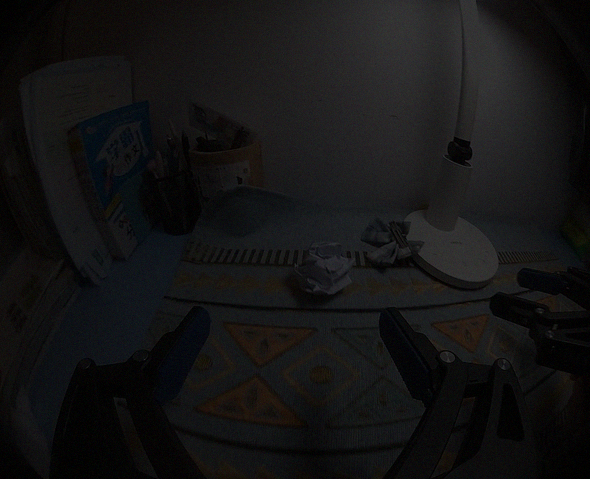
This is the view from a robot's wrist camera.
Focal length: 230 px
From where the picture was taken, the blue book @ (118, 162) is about 0.225 m away.
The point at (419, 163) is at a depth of 0.290 m.
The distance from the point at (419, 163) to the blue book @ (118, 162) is 0.435 m.
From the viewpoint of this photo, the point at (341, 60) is 0.217 m away.
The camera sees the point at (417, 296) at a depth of 0.207 m.
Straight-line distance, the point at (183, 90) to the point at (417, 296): 0.409 m.
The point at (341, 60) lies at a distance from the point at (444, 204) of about 0.234 m.
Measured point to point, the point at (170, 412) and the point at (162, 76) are 0.420 m apart.
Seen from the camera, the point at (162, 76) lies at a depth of 0.230 m.
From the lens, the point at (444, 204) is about 0.250 m away.
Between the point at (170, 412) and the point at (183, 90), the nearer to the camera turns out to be the point at (170, 412).
